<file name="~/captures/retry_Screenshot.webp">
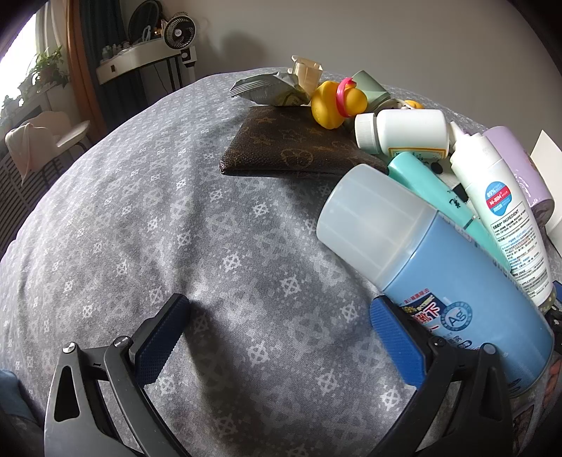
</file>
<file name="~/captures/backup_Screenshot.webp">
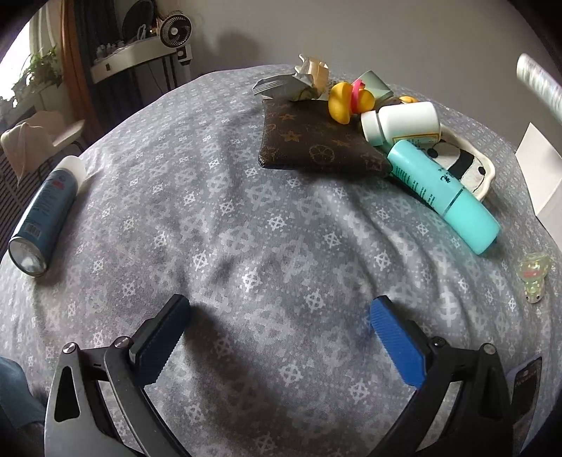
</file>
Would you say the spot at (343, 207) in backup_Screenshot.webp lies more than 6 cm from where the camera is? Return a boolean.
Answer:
true
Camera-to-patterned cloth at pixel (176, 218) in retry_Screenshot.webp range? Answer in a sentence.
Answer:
From the lens, the patterned cloth at pixel (176, 218) in retry_Screenshot.webp is about 15.5 cm away.
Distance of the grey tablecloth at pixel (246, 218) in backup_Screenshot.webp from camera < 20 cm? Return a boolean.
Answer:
true
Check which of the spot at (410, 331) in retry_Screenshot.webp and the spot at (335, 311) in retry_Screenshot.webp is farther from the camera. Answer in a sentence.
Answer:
Of the spot at (410, 331) in retry_Screenshot.webp and the spot at (335, 311) in retry_Screenshot.webp, the more distant from the viewpoint is the spot at (335, 311) in retry_Screenshot.webp.
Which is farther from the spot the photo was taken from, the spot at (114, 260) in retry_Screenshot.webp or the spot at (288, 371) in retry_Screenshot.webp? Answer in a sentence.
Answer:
As for the spot at (114, 260) in retry_Screenshot.webp and the spot at (288, 371) in retry_Screenshot.webp, the farther away is the spot at (114, 260) in retry_Screenshot.webp.
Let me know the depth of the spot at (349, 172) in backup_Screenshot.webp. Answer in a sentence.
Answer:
Relative to the camera, the spot at (349, 172) in backup_Screenshot.webp sits at a depth of 13.8 cm.
